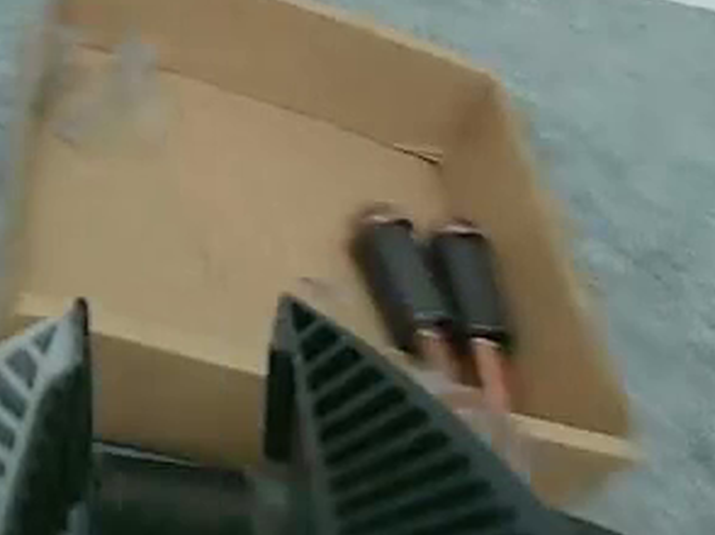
From the camera's viewpoint, the farther of the spot at pixel <592, 263> and the spot at pixel <69, 86> is the spot at pixel <592, 263>.
The estimated distance from the spot at pixel <341, 137> to the spot at pixel <346, 215> is 0.039 m.
Of the spot at pixel <353, 176> and the spot at pixel <42, 266>, the one nearer the lens is the spot at pixel <42, 266>.
The spot at pixel <548, 400> appears at a camera distance of 0.329 m.
The camera's distance to the spot at pixel <346, 215> comes out to 0.378 m.
The z-distance from the camera to the spot at pixel <341, 137> is 0.403 m.
Measured in 3D, the distance from the spot at pixel <592, 263> to the spot at pixel <42, 266> is 0.210 m.
